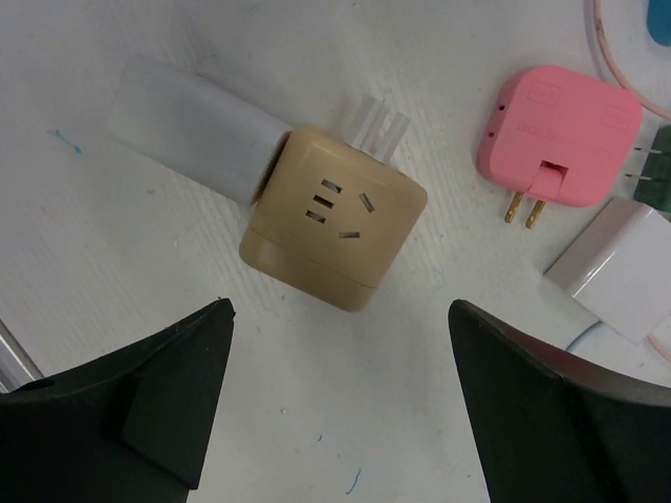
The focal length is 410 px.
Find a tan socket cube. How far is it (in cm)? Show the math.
Position in the image: (337, 214)
Edge pixels: (299, 287), (365, 154)
Size in pixels = sqrt((365 - 299)^2 + (287 - 154)^2) = 148 px
Real size ≈ 5.6 cm
Distance = focal length * real size / size in pixels = 410 * 5.6 / 148 = 15.5 cm
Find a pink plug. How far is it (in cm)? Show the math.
Position in the image: (562, 128)
Edge pixels: (526, 226), (582, 74)
Size in pixels = sqrt((582 - 526)^2 + (226 - 74)^2) = 162 px
Real size ≈ 7.4 cm
Distance = focal length * real size / size in pixels = 410 * 7.4 / 162 = 18.7 cm
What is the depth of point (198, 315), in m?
0.123
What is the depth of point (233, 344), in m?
0.232
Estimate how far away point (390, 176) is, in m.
0.149
